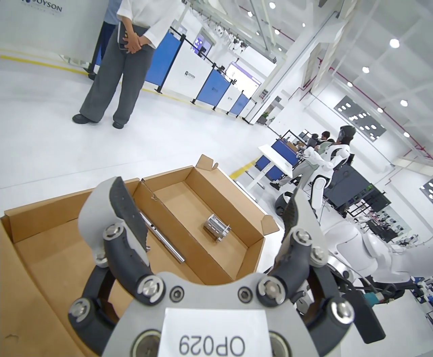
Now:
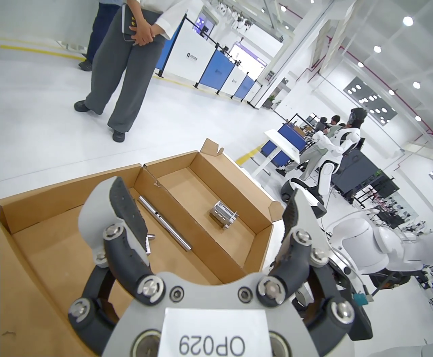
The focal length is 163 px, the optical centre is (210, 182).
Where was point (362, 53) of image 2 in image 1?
[351, 73]
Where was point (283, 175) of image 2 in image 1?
[277, 189]
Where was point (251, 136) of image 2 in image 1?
[246, 151]
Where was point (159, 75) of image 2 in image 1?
[158, 91]
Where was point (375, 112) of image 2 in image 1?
[364, 128]
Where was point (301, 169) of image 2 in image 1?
[294, 183]
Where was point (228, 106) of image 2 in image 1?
[223, 121]
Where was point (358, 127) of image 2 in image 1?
[348, 143]
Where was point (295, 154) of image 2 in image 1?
[288, 169]
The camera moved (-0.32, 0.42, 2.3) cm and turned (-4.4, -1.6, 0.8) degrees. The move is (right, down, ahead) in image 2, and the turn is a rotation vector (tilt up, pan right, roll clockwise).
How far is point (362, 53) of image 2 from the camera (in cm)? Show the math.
In image 1: (351, 73)
Lens distortion: too large to triangulate
Estimated depth ≈ 466.0 cm
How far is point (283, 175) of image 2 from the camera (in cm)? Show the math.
In image 1: (277, 189)
Lens distortion: small
Corrected for the turn = (277, 189) rotated by (4.4, 1.6, -0.8) degrees = (282, 176)
Shift in x = 282 − 283 = -1 px, too small to triangulate
Estimated depth ≈ 328.9 cm
